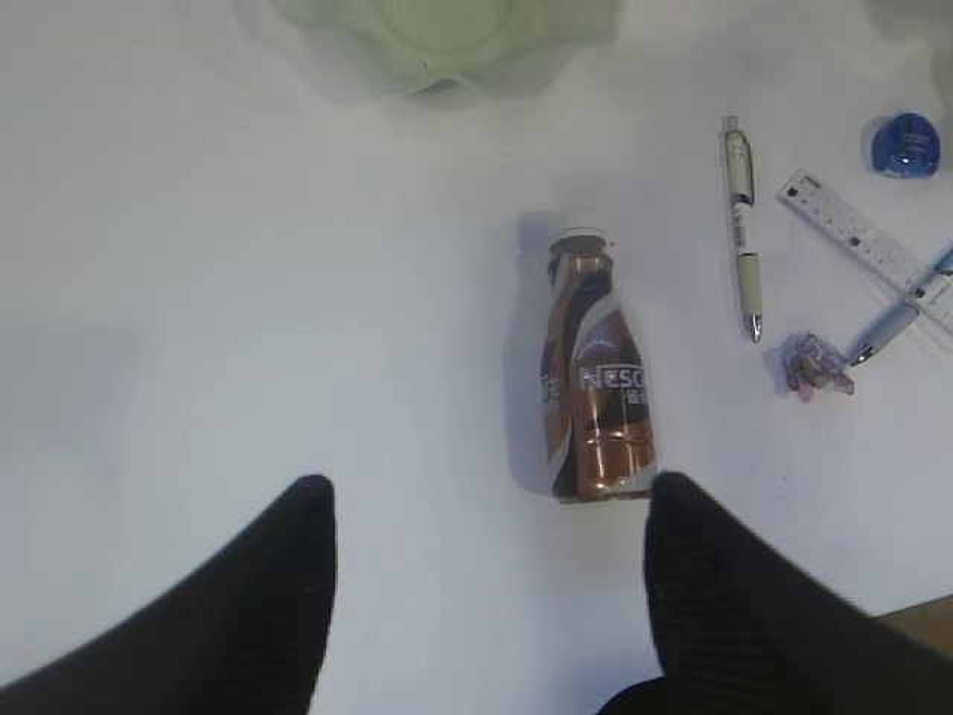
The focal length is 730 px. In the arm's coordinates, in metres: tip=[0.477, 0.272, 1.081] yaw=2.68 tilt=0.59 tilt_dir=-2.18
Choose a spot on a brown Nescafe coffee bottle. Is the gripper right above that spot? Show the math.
Brown Nescafe coffee bottle: at (600, 438)
Where the gripper would land: (430, 501)
Offset right in the image ≈ 0.084 m
Offset up in the image ≈ 0.033 m
Image right, in the arm's axes = (cos(yaw), sin(yaw)) = (cos(2.68), sin(2.68)) = (-0.895, 0.445)
Image up, in the arm's axes = (-sin(yaw), cos(yaw)) = (-0.445, -0.895)
Move = offset right × image right + offset up × image up = 0.084 × (-0.895, 0.445) + 0.033 × (-0.445, -0.895) = (-0.090, 0.008) m
Target = tip + move = (0.477, 0.272) + (-0.090, 0.008) = (0.387, 0.280) m
Distance to move = √((-0.090)² + 0.008²) = 0.090 m
Lined up (within 0.02 m)? 0.090 ≥ 0.02, so no
